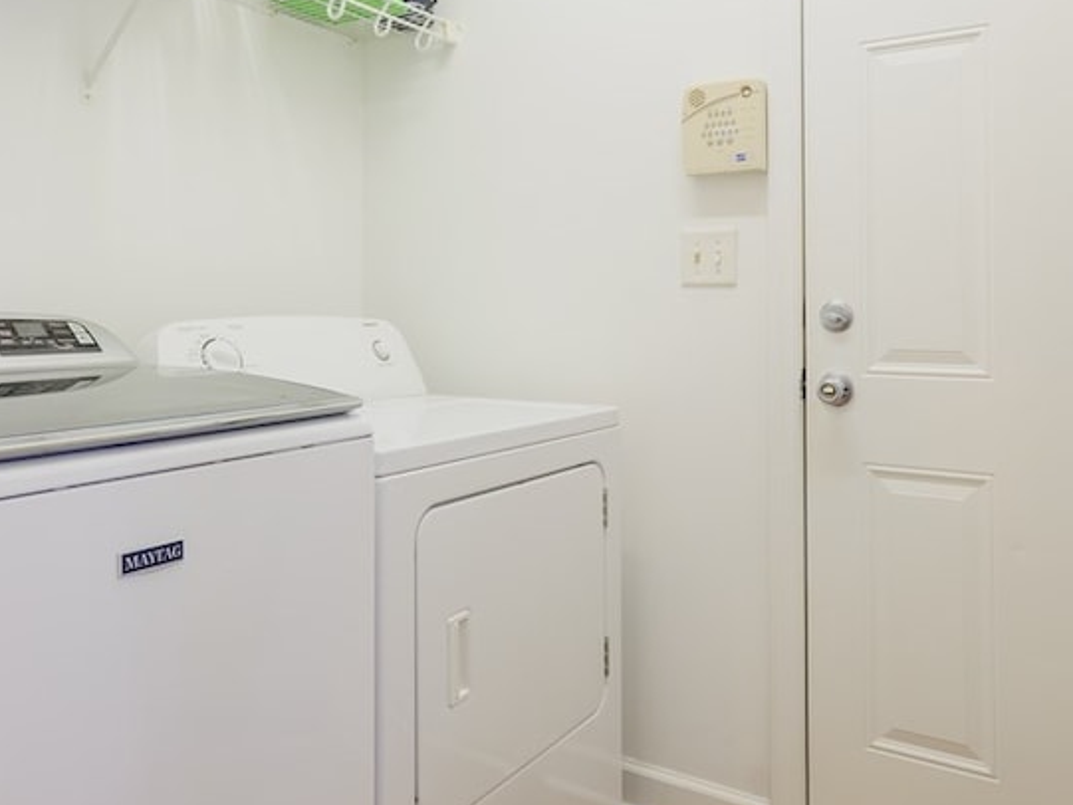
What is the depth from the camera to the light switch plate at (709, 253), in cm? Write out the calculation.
Edges: (709, 227), (709, 289)
Actual size across the line of sight: about 12.8 cm
Apparent size = 289 - 227 = 62 px
Focal length: about 940 px
Distance = focal length * actual size / apparent size = 940 * 12.8 / 62 = 194.1 cm
